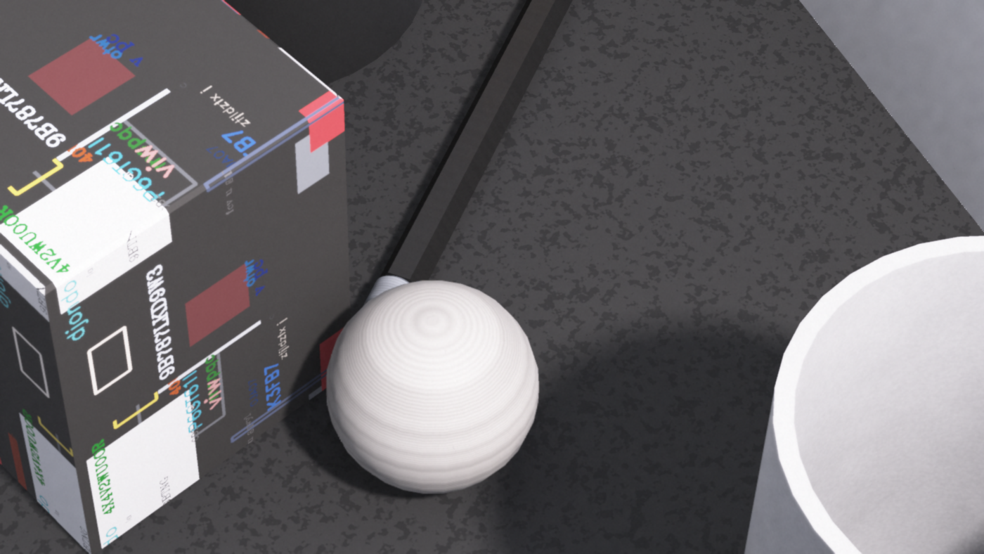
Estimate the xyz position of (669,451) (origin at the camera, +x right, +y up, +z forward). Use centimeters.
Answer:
(3.4, -3.4, 49.7)

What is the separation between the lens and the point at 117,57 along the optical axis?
0.449 metres

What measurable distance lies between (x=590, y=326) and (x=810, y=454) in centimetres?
9.9

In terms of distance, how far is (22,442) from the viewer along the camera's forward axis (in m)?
0.471

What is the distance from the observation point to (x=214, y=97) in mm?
444

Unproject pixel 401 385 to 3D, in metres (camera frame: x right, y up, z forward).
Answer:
(-0.016, -0.020, 0.461)

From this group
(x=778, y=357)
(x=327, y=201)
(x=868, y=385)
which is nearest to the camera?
(x=868, y=385)

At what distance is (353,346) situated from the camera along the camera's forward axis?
46.8cm

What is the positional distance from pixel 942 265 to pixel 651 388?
114mm

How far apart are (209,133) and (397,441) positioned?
0.067 m

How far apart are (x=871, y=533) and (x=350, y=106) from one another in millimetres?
157

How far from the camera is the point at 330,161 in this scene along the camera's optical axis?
45.4 cm

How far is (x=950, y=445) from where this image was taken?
44.2cm

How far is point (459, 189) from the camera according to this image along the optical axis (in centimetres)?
52.6

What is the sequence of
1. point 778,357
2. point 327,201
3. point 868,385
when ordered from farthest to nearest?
point 778,357 → point 327,201 → point 868,385

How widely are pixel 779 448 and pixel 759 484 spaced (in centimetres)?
2.3

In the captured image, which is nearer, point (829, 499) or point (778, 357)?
point (829, 499)

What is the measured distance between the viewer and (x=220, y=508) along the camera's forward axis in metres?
0.486

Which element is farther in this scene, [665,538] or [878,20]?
[878,20]

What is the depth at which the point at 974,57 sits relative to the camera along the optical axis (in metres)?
0.512

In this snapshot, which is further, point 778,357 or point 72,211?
point 778,357

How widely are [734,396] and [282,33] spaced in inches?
4.84

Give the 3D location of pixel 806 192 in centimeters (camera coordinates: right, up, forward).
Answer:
(6.6, 1.8, 53.9)
